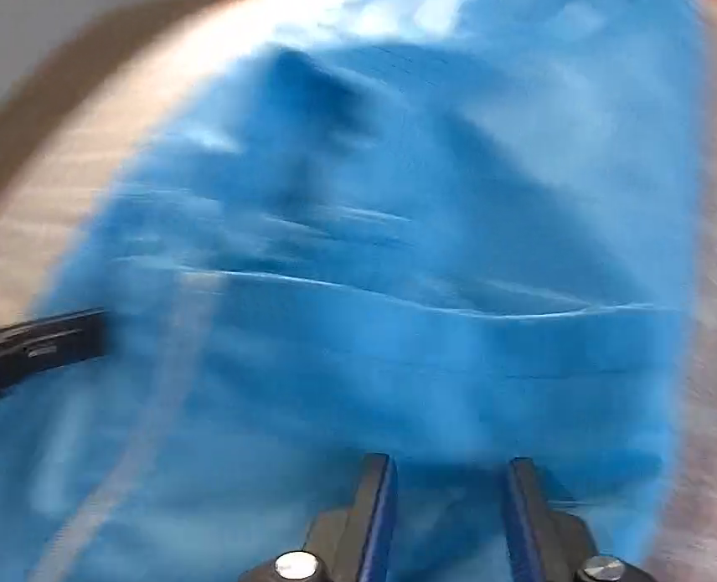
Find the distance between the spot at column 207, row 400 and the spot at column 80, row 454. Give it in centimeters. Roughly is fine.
It's about 6 cm.
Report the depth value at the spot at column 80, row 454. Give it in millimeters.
I'd say 164 mm.
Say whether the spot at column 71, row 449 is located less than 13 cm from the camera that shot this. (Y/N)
N
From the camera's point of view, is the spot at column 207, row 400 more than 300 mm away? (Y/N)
N
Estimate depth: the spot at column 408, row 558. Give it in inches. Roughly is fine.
Roughly 5 in.
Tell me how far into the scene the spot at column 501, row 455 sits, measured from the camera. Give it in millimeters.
Somewhere near 122 mm.
